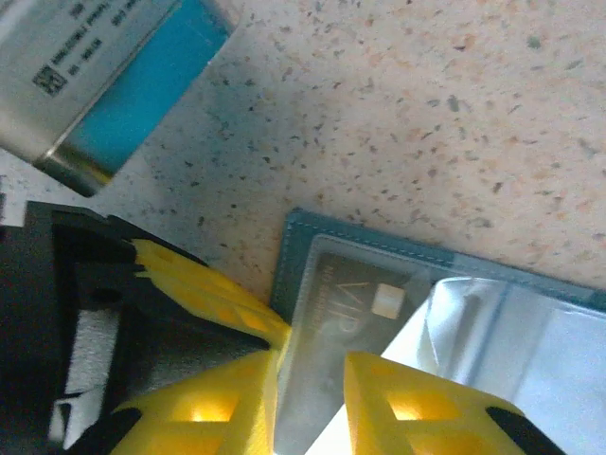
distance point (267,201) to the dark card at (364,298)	4.9 centimeters
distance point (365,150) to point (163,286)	7.5 centimeters
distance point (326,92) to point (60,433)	11.5 centimeters
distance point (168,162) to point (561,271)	14.1 centimeters
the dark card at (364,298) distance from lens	13.1 centimeters
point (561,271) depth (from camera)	11.6 centimeters
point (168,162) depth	14.0 centimeters
